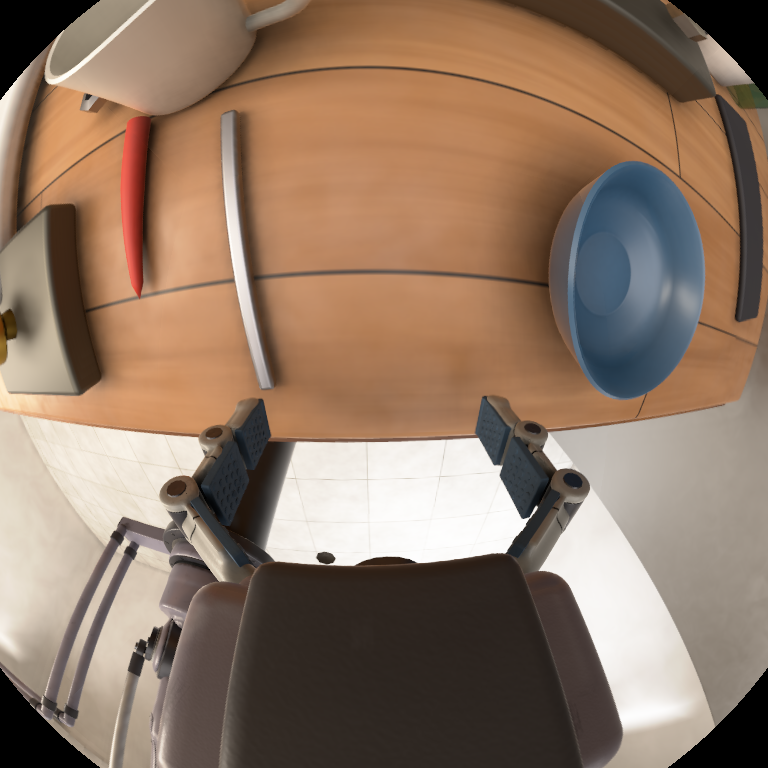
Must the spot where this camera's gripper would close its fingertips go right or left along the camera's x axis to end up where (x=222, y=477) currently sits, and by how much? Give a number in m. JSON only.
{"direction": "left", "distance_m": 0.052}

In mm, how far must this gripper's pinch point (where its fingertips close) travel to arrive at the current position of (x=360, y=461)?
1283

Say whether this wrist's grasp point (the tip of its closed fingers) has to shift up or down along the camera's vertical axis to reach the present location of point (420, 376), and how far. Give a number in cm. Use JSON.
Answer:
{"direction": "up", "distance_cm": 2.0}

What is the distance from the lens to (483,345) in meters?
0.155

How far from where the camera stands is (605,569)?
1015 millimetres

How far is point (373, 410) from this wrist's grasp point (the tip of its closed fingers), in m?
0.032

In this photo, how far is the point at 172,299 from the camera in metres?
0.132

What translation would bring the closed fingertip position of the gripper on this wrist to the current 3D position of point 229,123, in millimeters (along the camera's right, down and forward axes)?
(-71, -145, -54)

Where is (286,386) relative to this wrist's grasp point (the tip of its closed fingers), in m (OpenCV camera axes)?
(-0.051, -0.014, 0.022)

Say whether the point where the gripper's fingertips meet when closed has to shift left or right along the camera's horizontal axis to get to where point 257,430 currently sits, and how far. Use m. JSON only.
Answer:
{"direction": "left", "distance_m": 0.053}

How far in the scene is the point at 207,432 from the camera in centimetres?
10.1

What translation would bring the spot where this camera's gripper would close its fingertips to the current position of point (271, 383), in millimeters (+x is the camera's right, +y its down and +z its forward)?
(-57, -16, 13)

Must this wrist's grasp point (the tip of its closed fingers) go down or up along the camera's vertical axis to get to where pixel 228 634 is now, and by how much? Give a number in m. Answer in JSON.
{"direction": "down", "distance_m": 0.025}

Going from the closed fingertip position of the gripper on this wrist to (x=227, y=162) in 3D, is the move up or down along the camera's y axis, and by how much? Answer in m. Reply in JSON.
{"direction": "up", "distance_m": 0.124}

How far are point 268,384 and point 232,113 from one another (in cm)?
15.2

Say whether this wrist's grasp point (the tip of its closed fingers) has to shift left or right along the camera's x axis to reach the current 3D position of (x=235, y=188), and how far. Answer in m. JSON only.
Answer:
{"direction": "left", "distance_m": 0.066}

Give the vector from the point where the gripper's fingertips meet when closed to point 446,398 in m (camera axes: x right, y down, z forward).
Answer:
(0.043, -0.007, 0.031)

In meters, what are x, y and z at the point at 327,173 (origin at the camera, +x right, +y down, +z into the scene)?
(-0.027, -0.101, 0.111)
